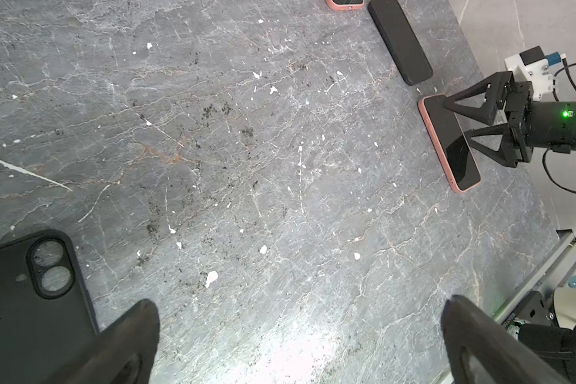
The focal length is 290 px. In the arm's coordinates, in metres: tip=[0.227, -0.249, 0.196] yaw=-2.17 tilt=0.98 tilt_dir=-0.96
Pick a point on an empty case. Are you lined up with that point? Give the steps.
Empty case: pixel (7, 311)
Where the gripper would land if it went straight down: (199, 305)
Gap right in the image: about -0.120 m
Gap up in the image: about -0.001 m
Image right, in the arm's axes = (cos(yaw), sin(yaw)) = (cos(-2.17), sin(-2.17)) = (-0.564, -0.826)
Image up, in the arm's axes = (-sin(yaw), cos(yaw)) = (0.826, -0.564)
Move = gap right * image right + gap up * image up = -0.120 * (-0.564, -0.826) + (-0.001) * (0.826, -0.564) = (0.067, 0.100) m
Target = tip + move = (0.227, -0.249) + (0.067, 0.100) = (0.294, -0.149) m
Length of the move = sqrt(0.067^2 + 0.100^2) = 0.120 m
Lined up (within 0.02 m)? 0.120 >= 0.02, so no
